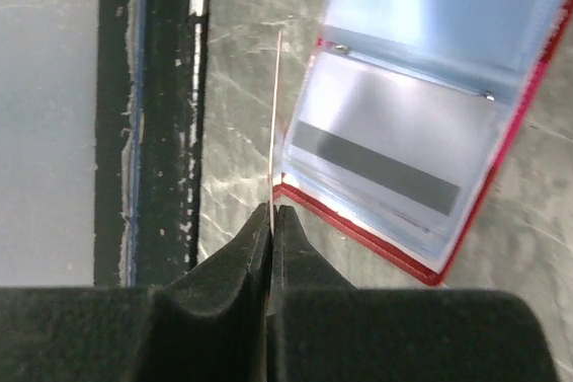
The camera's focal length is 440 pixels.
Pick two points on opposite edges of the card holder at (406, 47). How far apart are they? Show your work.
True size ≈ 10.0 cm
Opposite edges: (324, 8), (527, 104)
Apparent size = √((527 − 324)² + (104 − 8)²) = 225 px
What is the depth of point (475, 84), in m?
0.17
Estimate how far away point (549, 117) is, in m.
0.17
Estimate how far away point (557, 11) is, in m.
0.16
